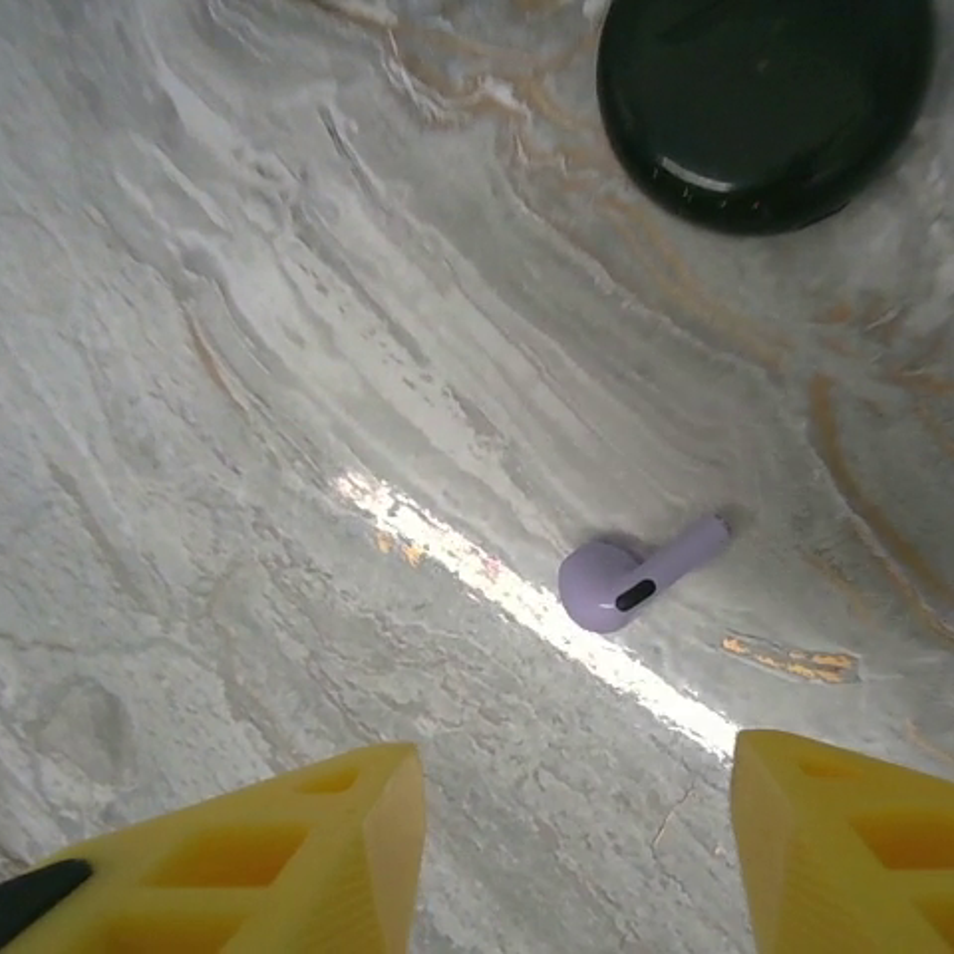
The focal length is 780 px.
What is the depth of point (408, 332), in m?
0.155
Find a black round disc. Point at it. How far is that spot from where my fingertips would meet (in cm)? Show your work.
Where the fingertips would meet: at (575, 771), depth ≈ 9.3 cm
Black round disc: at (764, 100), depth ≈ 11.1 cm
Forward = object depth − fingertip depth = 11.1 − 9.3 = 1.8 cm
Right of the fingertips ≈ 2.7 cm
Down from the fingertips ≈ -9.0 cm
Total distance = √(forward² + right² + down²) = √(1.8² + 2.7² + (-9.0)²) = 9.6 cm
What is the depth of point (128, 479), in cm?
18.5
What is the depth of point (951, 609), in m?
0.130
